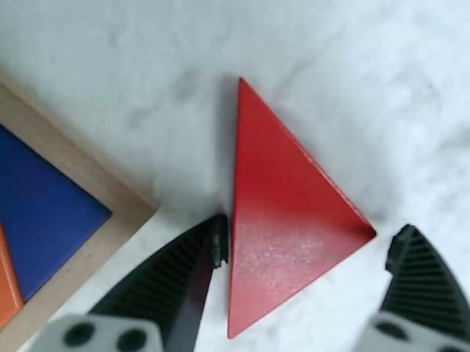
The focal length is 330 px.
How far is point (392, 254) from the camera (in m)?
0.113
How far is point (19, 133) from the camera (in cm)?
9.5
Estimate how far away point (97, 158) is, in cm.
10.3
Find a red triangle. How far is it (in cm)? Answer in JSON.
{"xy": [296, 225], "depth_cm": 11.3}
